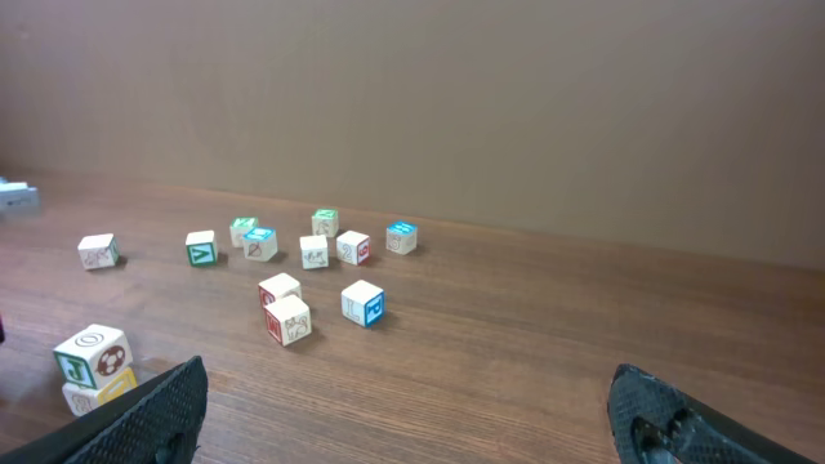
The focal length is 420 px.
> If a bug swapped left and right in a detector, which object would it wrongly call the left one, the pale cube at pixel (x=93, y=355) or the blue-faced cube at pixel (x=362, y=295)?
The blue-faced cube.
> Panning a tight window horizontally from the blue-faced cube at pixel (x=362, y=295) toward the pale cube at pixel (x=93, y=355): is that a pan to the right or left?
Left.
